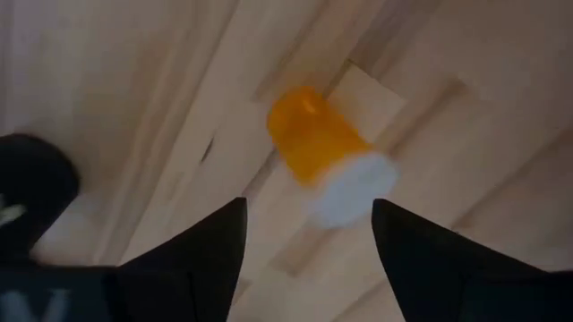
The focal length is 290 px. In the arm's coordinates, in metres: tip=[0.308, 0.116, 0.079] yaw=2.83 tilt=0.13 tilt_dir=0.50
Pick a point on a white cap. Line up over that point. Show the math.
White cap: at (359, 182)
Going straight down, the gripper lands at: (316, 182)
Offset right in the image ≈ 0.021 m
Offset up in the image ≈ -0.002 m
Image right, in the arm's axes = (cos(yaw), sin(yaw)) = (cos(2.83), sin(2.83)) = (-0.952, 0.307)
Image up, in the arm's axes = (-sin(yaw), cos(yaw)) = (-0.307, -0.952)
Move = offset right * image right + offset up * image up = 0.021 * (-0.952, 0.307) + (-0.002) * (-0.307, -0.952) = (-0.019, 0.008) m
Goal = tip + move = (0.308, 0.116) + (-0.019, 0.008) = (0.289, 0.124) m
Distance to move = sqrt((-0.019)^2 + 0.008^2) = 0.021 m
Lined up already (within 0.02 m)? 0.021 >= 0.02, so no
